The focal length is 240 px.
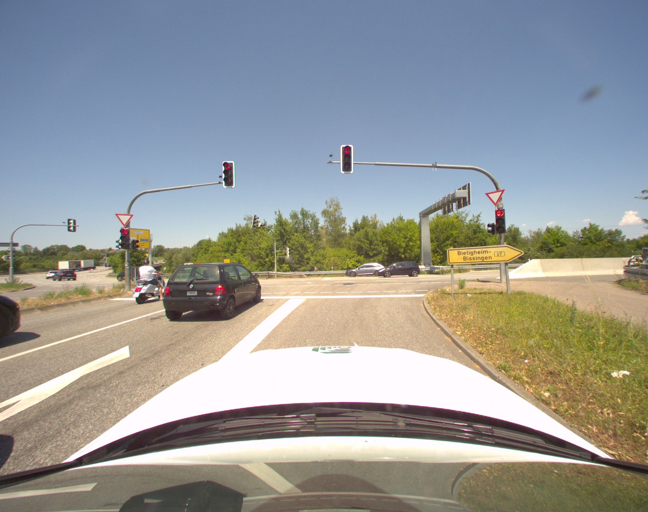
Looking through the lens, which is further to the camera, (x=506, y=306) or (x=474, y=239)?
(x=474, y=239)

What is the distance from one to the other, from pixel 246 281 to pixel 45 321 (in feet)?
16.2

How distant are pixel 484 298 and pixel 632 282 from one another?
5500mm

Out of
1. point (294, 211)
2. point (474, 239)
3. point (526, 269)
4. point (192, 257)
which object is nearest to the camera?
point (526, 269)

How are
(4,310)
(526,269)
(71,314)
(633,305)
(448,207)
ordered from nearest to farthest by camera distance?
(4,310) < (633,305) < (71,314) < (526,269) < (448,207)

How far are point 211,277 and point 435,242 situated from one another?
37.2 m

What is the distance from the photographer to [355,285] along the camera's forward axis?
44.6 ft

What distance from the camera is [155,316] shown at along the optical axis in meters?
6.68

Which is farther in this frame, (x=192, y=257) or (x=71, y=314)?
(x=192, y=257)

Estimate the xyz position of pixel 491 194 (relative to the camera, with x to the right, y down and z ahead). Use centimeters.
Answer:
(823, -298, 1175)

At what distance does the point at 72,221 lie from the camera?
27.2 metres

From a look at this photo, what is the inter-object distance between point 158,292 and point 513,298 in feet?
39.1

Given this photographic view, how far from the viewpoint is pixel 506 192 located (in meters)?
11.3

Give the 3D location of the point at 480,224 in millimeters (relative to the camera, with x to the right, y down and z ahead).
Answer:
(22632, -4470, 34697)

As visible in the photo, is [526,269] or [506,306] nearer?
[506,306]

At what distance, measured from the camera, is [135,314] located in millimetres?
6968

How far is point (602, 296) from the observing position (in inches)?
260

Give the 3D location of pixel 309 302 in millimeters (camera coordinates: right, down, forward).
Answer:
(-482, 1542, 8297)

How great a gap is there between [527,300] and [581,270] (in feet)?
49.8

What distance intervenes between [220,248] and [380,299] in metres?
48.9

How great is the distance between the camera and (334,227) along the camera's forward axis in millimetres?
43323

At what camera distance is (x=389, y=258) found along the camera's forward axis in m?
33.4

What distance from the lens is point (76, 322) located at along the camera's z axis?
6.29 m
